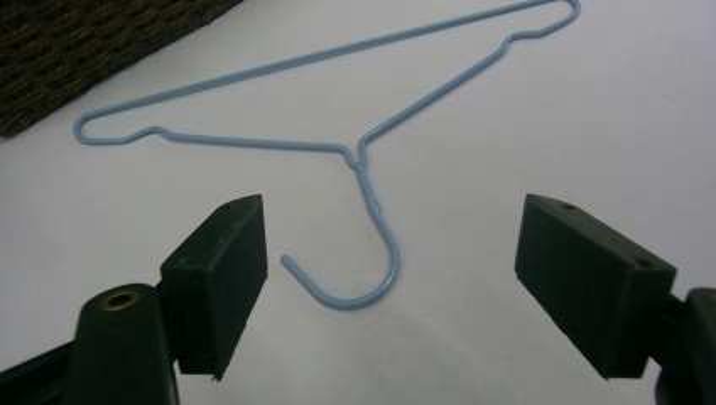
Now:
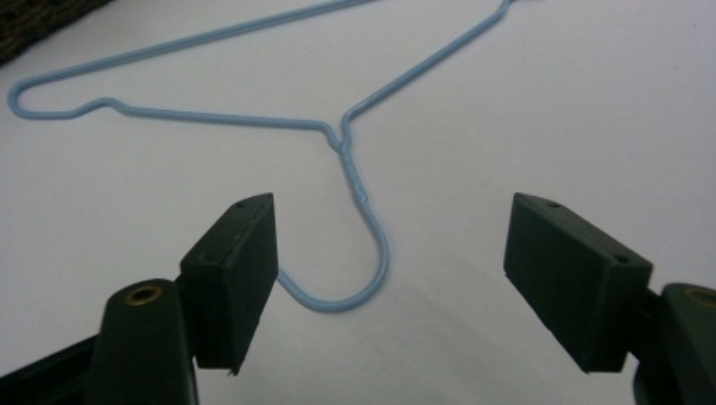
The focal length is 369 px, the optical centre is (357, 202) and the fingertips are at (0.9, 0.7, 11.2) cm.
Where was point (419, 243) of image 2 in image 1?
[428, 250]
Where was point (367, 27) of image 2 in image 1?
[382, 64]
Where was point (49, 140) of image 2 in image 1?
[105, 162]
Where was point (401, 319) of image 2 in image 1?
[410, 316]
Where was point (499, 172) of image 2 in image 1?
[505, 189]
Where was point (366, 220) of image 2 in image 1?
[379, 229]
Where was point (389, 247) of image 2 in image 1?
[399, 253]
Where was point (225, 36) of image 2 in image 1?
[259, 74]
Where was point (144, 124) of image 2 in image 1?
[185, 148]
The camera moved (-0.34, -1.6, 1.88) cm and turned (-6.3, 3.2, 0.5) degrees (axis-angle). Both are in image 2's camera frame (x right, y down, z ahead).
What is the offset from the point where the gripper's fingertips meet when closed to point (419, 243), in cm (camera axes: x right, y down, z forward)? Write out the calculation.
Same point in image 1: (428, 250)
Lens distortion: small
With the camera's turn undone = (428, 250) rotated by (6.3, -3.2, -0.5) degrees = (407, 208)
Shift in y = 208 - 243 = -35 px
Pixels from centre = 208 - 202 = 6 px
Depth = (focal length * move down - pixels from centre * move ahead) / shift = (369 * (-1.6) - 6 * 1.88) / (-35) = (-590.4 - 11.28) / (-35) = -601.68 / (-35) = 17.2 cm
Right of the camera = (x - centre x) * depth / focal length = (419 - 357) * 17.2 / 369 = 2.9 cm
Down from the camera = (y - centre y) * depth / focal length = (243 - 202) * 17.2 / 369 = 1.9 cm
From the fingertips = (right, down, depth) - fingertips = (2.9, 1.9, 17.2) - (0.9, 0.7, 11.2) = (2.0, 1.2, 6.0) cm
Would the fingertips close on that exact spot? no
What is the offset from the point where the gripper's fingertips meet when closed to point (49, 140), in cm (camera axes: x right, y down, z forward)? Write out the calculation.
Same point in image 1: (105, 162)
Lens distortion: small
With the camera's turn undone = (105, 162) rotated by (6.3, -3.2, -0.5) degrees = (68, 120)
Shift in y = 120 - 140 = -20 px
Pixels from centre = 120 - 202 = -82 px
Depth = (focal length * move down - pixels from centre * move ahead) / shift = (369 * (-1.6) - (-82) * 1.88) / (-20) = (-590.4 - (-154.16)) / (-20) = -436.24 / (-20) = 21.8 cm
Right of the camera ≈ -18.4 cm
Down from the camera ≈ -3.7 cm
From the fingertips = (right, down, depth) - fingertips = (-18.4, -3.7, 21.8) - (0.9, 0.7, 11.2) = (-19.3, -4.4, 10.6) cm
Would the fingertips close on that exact spot? no
